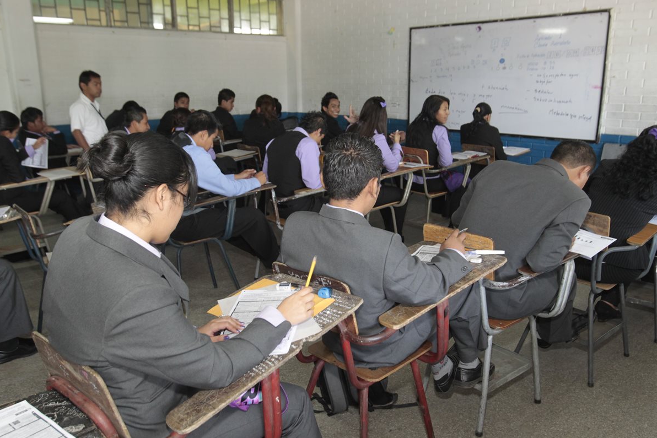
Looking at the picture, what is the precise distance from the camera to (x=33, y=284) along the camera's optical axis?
3.64 metres

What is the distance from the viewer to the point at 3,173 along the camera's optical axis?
3.75m

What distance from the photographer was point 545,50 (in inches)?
206

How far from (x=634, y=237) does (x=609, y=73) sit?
3106 mm

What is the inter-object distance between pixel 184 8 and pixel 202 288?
4.81 m

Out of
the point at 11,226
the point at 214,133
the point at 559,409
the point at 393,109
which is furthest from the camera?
the point at 393,109

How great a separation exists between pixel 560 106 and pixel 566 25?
30.6 inches

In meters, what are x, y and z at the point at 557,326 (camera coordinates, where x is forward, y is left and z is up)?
(2.38, -1.06, -0.50)

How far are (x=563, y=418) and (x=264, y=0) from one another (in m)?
7.23

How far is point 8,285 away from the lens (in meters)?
2.56

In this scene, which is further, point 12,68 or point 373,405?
point 12,68

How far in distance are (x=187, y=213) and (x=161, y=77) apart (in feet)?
13.7

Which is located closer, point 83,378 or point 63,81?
point 83,378

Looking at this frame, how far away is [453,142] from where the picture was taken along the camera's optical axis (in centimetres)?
633

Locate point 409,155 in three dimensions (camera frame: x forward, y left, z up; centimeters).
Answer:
(436, -69, 54)

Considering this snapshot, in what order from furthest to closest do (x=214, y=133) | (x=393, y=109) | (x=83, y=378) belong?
(x=393, y=109) → (x=214, y=133) → (x=83, y=378)

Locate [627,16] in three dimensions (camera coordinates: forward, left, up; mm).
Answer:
(4648, -2708, 1832)

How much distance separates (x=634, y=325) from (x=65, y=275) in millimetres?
2968

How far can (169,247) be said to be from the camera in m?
4.72

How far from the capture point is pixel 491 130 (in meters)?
4.61

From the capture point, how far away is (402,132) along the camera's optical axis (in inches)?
199

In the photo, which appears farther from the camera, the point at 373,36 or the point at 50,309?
the point at 373,36

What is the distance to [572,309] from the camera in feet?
8.67
